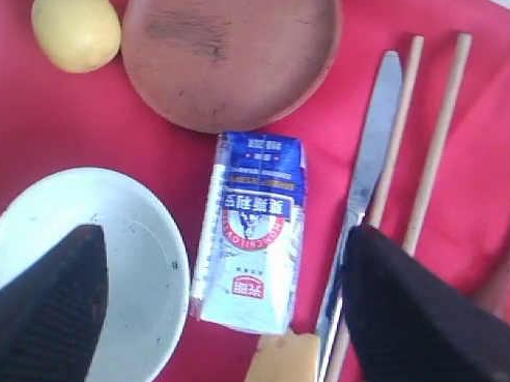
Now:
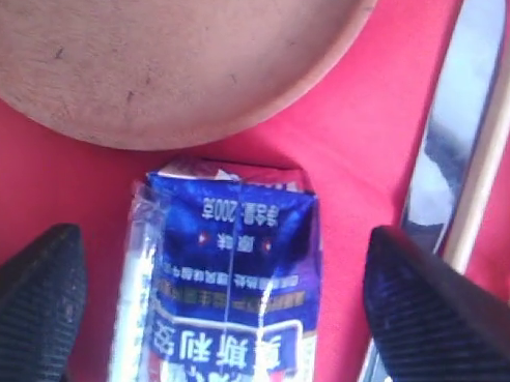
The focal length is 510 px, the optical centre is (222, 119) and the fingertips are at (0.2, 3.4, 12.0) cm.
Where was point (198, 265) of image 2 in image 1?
[245, 166]
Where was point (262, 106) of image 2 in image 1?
[278, 112]
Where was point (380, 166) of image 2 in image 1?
[341, 148]
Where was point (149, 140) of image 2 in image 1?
[224, 128]
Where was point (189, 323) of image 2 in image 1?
[241, 192]
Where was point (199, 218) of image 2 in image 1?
[246, 147]
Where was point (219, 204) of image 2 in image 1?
[255, 141]
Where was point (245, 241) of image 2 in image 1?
[266, 156]
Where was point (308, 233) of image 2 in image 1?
[295, 155]
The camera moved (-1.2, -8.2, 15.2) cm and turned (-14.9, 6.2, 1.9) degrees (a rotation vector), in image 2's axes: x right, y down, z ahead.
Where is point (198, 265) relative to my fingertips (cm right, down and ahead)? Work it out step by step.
In image 1: (245, 166)
Lens distortion: small
Without the rotation = (245, 166) rotated by (14.9, -6.2, -1.9) degrees = (189, 32)
Parallax in y = 32 - 265 = -233 px
Pixels from centre = 32 - 119 = -87 px
Depth = (focal length * move down - pixels from centre * move ahead) / parallax = (510 * (-8.2) - (-87) * 15.2) / (-233) = (-4182 - (-1322.4)) / (-233) = -2859.6 / (-233) = 12.3 cm
Right of the camera = (x - centre x) * depth / focal length = (198 - 222) * 12.3 / 510 = -0.6 cm
Down from the camera = (y - centre y) * depth / focal length = (265 - 119) * 12.3 / 510 = 3.5 cm
From the fingertips = (right, down, depth) - fingertips = (-0.6, 3.5, 12.3) - (0.2, 3.4, 12.0) = (-0.8, 0.1, 0.3) cm
Is that point where the fingertips would close? yes
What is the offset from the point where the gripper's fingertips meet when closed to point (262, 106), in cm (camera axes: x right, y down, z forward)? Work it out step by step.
In image 1: (278, 112)
Lens distortion: small
Without the rotation = (278, 112) rotated by (14.9, -6.2, -1.9) degrees = (221, -25)
Parallax in y = -25 - 106 = -131 px
Pixels from centre = -25 - 119 = -144 px
Depth = (focal length * move down - pixels from centre * move ahead) / parallax = (510 * (-8.2) - (-144) * 15.2) / (-131) = (-4182 - (-2188.8)) / (-131) = -1993.2 / (-131) = 15.2 cm
Right of the camera = (x - centre x) * depth / focal length = (262 - 222) * 15.2 / 510 = 1.2 cm
Down from the camera = (y - centre y) * depth / focal length = (106 - 119) * 15.2 / 510 = -0.4 cm
From the fingertips = (right, down, depth) - fingertips = (1.2, -0.4, 15.2) - (0.2, 3.4, 12.0) = (1.0, -3.8, 3.2) cm
Is that point where the fingertips would close? no
